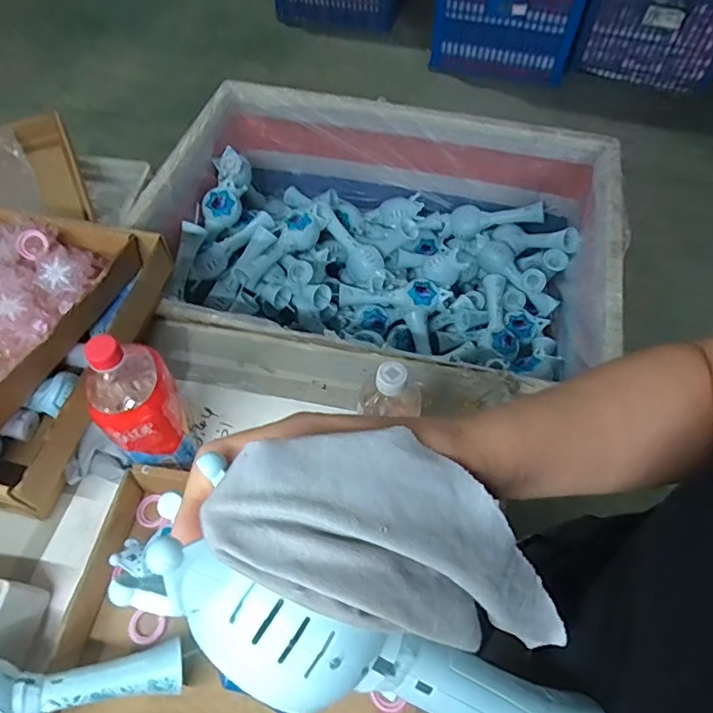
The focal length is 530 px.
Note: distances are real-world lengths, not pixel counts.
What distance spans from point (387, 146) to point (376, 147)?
1.09 inches

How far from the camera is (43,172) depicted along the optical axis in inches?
43.73

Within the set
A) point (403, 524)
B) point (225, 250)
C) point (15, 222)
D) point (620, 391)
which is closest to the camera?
point (403, 524)

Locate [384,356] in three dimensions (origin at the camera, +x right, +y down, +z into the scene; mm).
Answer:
(40, 1, 741)

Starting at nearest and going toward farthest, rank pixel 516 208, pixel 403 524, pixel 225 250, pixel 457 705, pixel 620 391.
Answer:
pixel 403 524 → pixel 457 705 → pixel 620 391 → pixel 225 250 → pixel 516 208

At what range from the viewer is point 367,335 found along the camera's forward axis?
1.048 metres

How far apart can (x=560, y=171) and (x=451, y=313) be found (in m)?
0.374

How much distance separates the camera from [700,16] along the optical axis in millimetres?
2035

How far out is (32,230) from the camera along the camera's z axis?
0.676 meters

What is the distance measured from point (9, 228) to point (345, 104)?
2.377 feet

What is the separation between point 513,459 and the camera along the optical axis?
0.776 feet

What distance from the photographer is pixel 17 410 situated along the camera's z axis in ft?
1.941

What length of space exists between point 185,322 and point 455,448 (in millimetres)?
635

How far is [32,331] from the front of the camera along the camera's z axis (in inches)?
23.53

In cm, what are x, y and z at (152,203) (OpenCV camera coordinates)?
(-37.0, -27.6, 95.5)

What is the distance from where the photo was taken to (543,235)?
1.131m

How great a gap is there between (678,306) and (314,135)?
130.1 centimetres

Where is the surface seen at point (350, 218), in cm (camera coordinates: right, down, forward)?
(-1.5, -32.1, 122.9)

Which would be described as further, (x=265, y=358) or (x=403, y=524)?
(x=265, y=358)

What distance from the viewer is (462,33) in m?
2.402

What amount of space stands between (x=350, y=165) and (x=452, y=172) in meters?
0.242

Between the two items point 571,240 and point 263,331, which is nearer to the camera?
point 263,331

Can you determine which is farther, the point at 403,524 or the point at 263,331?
the point at 263,331
